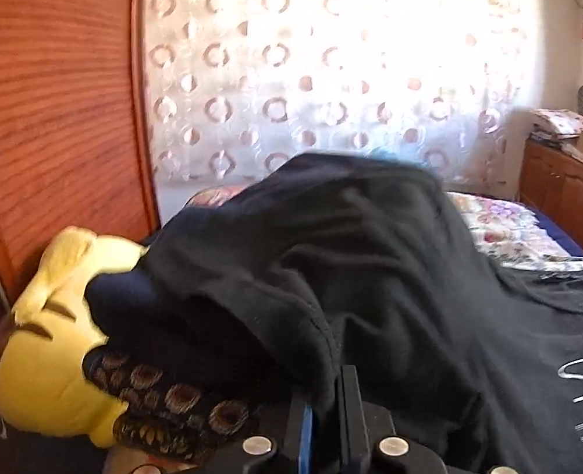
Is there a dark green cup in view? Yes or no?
no
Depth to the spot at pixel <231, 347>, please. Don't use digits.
thirteen centimetres
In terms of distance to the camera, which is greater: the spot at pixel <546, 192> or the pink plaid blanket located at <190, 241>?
not in view
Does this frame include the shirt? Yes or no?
yes
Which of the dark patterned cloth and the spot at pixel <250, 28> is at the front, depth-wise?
the dark patterned cloth
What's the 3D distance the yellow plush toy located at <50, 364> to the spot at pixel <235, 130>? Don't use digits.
one hundred eighty-four centimetres
